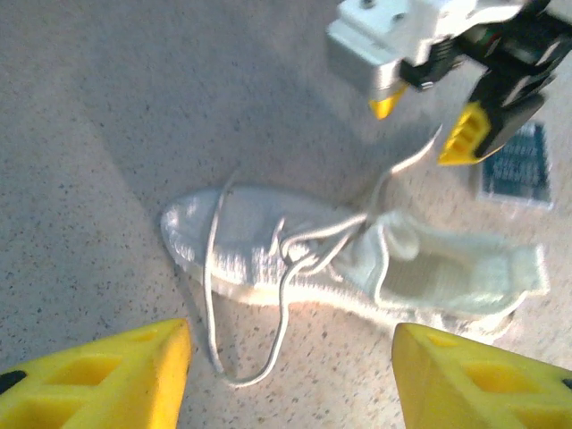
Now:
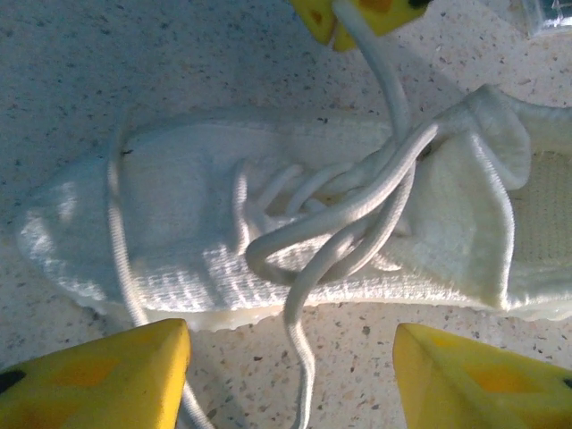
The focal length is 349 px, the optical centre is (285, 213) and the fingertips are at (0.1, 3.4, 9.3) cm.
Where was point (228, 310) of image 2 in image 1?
[252, 288]
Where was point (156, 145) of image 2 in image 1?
[245, 193]
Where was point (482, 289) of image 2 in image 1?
[369, 294]
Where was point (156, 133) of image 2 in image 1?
[247, 187]
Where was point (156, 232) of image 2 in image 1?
[230, 234]
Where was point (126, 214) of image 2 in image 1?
[219, 221]
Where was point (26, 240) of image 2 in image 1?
[166, 218]
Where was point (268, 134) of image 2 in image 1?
[304, 204]
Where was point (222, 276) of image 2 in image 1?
[257, 264]
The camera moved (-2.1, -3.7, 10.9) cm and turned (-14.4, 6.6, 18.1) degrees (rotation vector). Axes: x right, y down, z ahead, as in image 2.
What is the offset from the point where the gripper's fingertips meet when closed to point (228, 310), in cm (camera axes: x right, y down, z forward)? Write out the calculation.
In image 1: (252, 288)
Lens distortion: small
With the camera's turn undone = (252, 288) rotated by (14.4, -6.6, -18.1) degrees = (224, 214)
Disparity in y = 214 − 310 = -96 px
Pixels from centre = 214 − 213 = 1 px
Depth = (focal length × move down − pixels from centre × move ahead) / disparity = (349 × (-3.7) − 1 × 10.9) / (-96) = (-1291.3 − 10.9) / (-96) = -1302.2 / (-96) = 13.6 cm
Right of the camera = (x − centre x) × depth / focal length = (228 − 285) × 13.6 / 349 = -2.2 cm
Down from the camera = (y − centre y) × depth / focal length = (310 − 213) × 13.6 / 349 = 3.8 cm
From the fingertips = (right, down, depth) − fingertips = (-2.2, 3.8, 13.6) − (0.1, 3.4, 9.3) = (-2.3, 0.4, 4.3) cm
Between the fingers? no
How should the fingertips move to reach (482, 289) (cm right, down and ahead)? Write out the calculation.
In image 1: (369, 294)
Lens distortion: small
With the camera's turn undone = (369, 294) rotated by (14.4, -6.6, -18.1) degrees = (333, 183)
Disparity in x = 333 − 482 = -149 px
Pixels from centre = 333 − 285 = 48 px
Depth = (focal length × move right − pixels from centre × move ahead) / disparity = (349 × (-2.1) − 48 × 10.9) / (-149) = (-732.9 − 523.2) / (-149) = -1256.1 / (-149) = 8.4 cm
Right of the camera = (x − centre x) × depth / focal length = (482 − 285) × 8.4 / 349 = 4.7 cm
Down from the camera = (y − centre y) × depth / focal length = (289 − 213) × 8.4 / 349 = 1.8 cm
From the fingertips = (right, down, depth) − fingertips = (4.7, 1.8, 8.4) − (0.1, 3.4, 9.3) = (4.6, -1.6, -0.9) cm
Between the fingers? maybe
